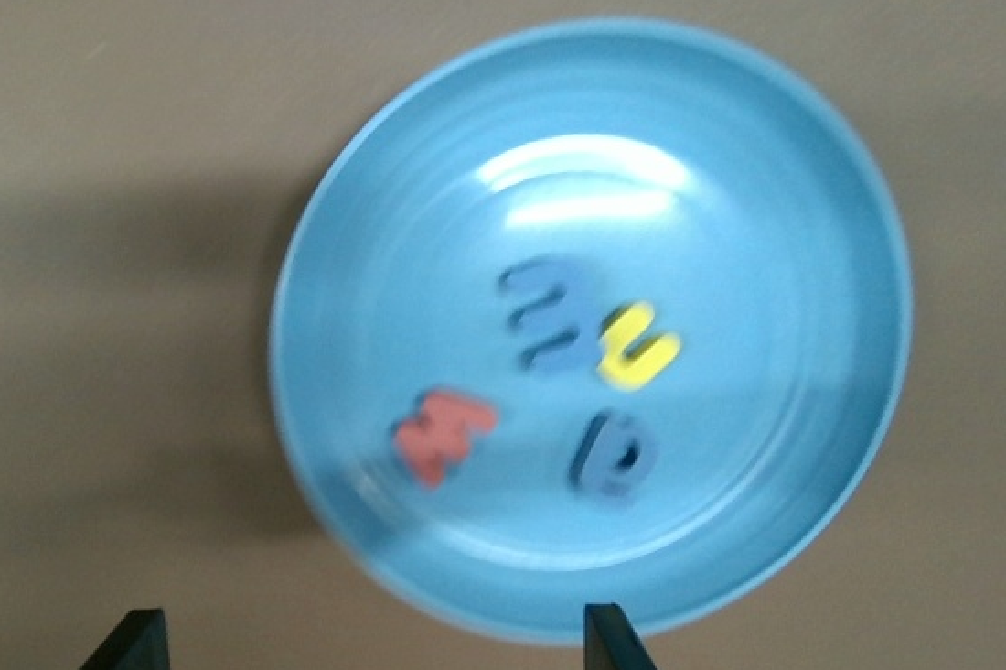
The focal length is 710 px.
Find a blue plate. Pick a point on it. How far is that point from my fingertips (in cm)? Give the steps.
Where the fingertips would meet: at (377, 615), depth ~ 16.4 cm
Blue plate: at (593, 301), depth ~ 23.5 cm
Ahead = object depth - fingertip depth = 23.5 - 16.4 = 7.1 cm
Right of the fingertips ~ 6.7 cm
Down from the fingertips ~ -7.9 cm
Distance = sqrt(ahead**2 + right**2 + down**2) = sqrt(7.1**2 + 6.7**2 + (-7.9)**2) = 12.6 cm
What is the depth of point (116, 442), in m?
0.247
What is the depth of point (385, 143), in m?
0.205
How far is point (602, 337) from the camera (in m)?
0.234
